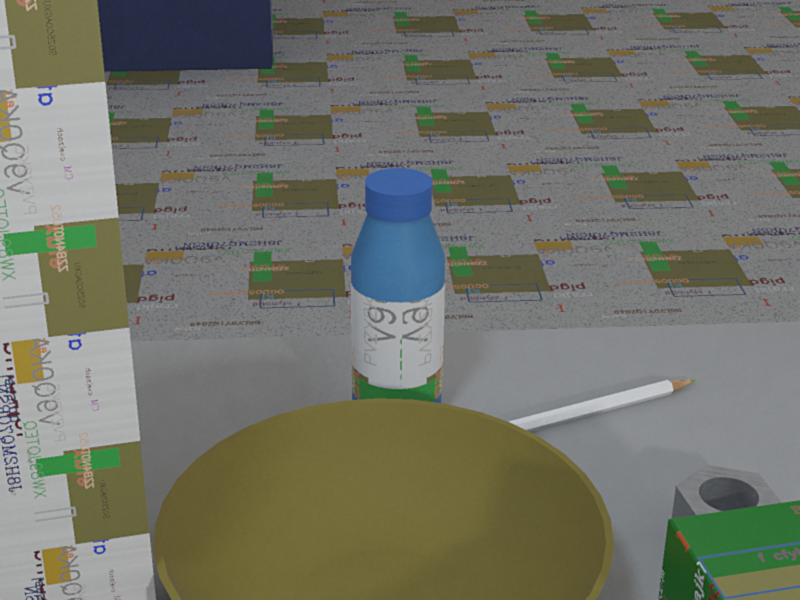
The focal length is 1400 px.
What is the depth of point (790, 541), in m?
0.47
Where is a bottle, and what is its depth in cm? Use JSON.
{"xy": [397, 291], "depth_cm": 62.2}
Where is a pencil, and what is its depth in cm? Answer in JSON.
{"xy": [600, 405], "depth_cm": 67.6}
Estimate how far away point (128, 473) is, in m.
0.48
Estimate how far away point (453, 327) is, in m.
2.28
